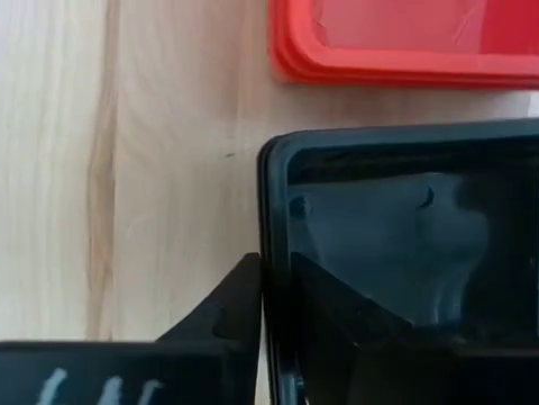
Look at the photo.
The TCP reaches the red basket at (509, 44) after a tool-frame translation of 10.3 cm to the right, 6.6 cm up and 6.8 cm forward.
